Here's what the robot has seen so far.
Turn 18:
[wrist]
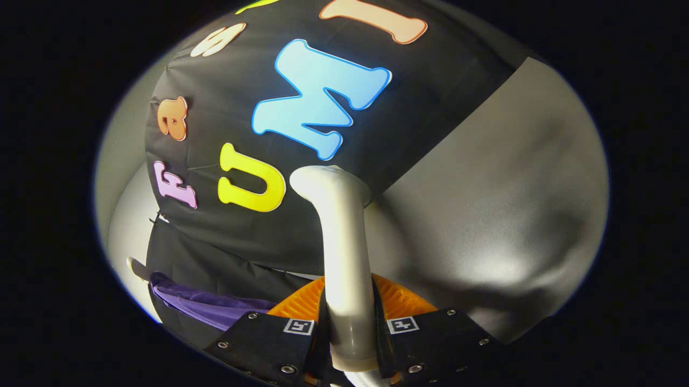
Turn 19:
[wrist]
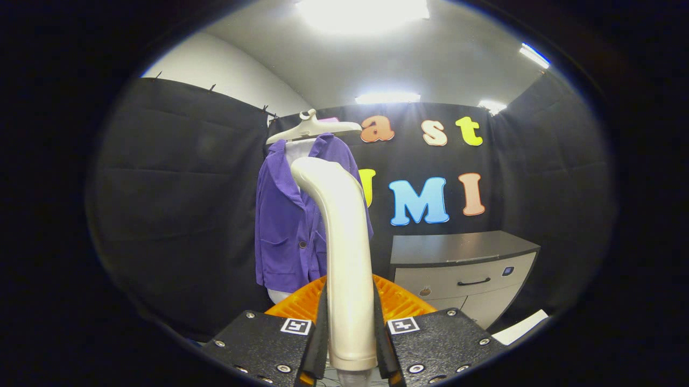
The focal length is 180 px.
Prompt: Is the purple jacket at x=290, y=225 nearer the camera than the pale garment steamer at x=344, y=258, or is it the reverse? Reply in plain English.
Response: Looks like the pale garment steamer.

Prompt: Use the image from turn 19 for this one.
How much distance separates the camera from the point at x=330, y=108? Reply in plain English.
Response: The point at x=330, y=108 sits about 43 in away.

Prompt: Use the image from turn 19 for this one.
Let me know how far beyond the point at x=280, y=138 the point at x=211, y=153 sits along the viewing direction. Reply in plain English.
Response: Roughly 7 in.

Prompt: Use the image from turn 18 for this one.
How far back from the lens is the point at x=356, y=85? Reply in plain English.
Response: It's roughly 13 in from the lens.

